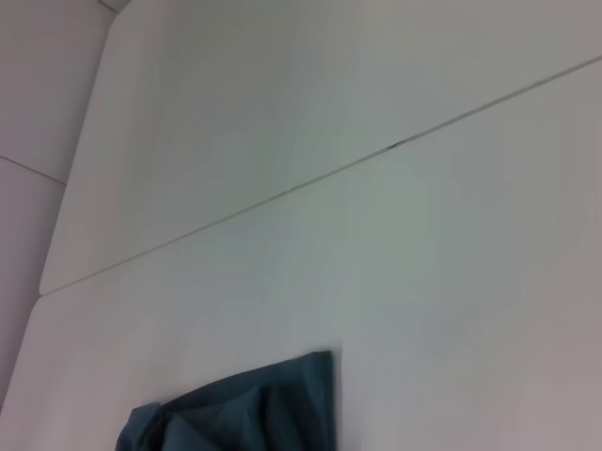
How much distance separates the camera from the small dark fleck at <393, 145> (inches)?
17.9 inches

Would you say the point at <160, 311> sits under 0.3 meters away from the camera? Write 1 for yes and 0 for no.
0

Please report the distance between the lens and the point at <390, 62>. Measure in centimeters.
49.2 centimeters

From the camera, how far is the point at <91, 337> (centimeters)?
71.6 centimeters

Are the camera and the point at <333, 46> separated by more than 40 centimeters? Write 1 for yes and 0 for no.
1

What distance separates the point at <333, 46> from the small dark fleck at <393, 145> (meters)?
0.164 meters

